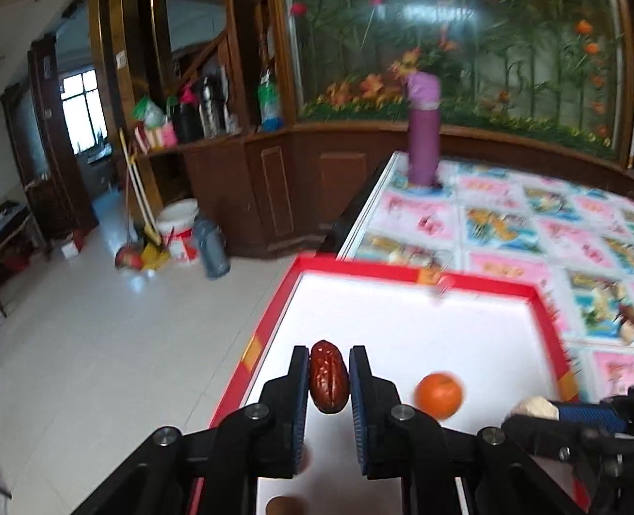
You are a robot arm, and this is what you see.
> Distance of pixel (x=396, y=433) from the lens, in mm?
It's 71 millimeters away.
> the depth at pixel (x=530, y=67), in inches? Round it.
Pixel (x=530, y=67) sits about 35 inches away.
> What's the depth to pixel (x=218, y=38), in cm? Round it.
Its depth is about 133 centimeters.
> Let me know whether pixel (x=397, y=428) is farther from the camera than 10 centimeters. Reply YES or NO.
NO
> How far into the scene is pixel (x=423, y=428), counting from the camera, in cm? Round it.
It's about 7 centimeters away.
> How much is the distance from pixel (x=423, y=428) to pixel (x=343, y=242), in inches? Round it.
Close to 13 inches.
